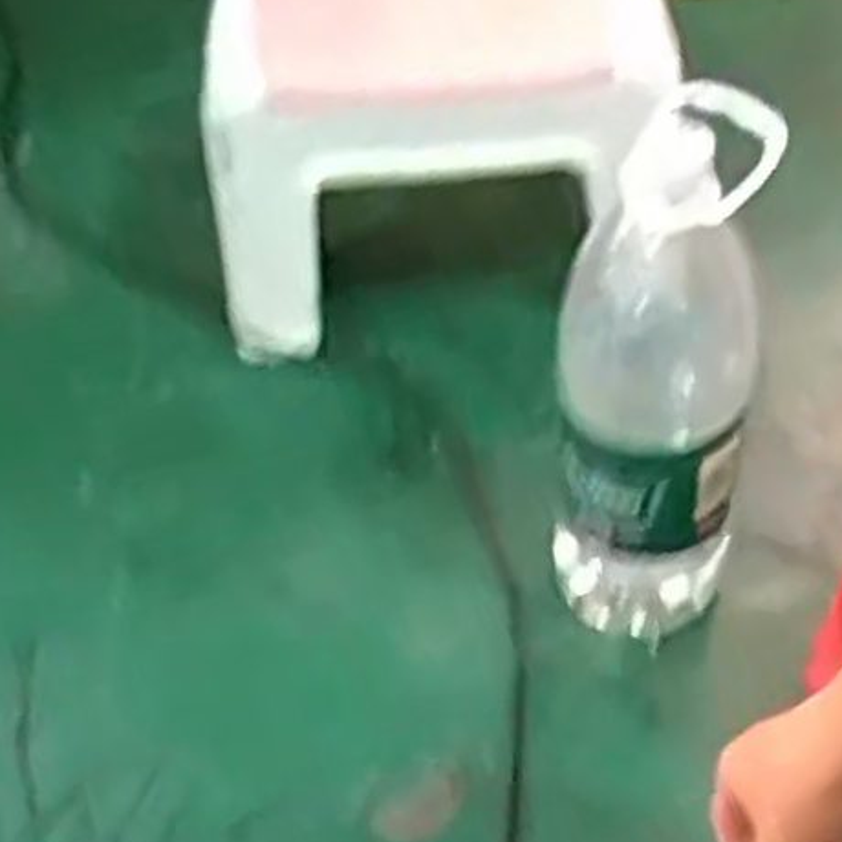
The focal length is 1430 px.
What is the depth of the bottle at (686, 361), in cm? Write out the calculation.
Edge pixels: (699, 81), (621, 638)
True size ~ 29.7 cm
Size in pixels = sqrt((699 - 621)**2 + (638 - 81)**2) = 562 px
Distance from the camera = focal length * true size / size in pixels = 1430 * 29.7 / 562 = 75.6 cm
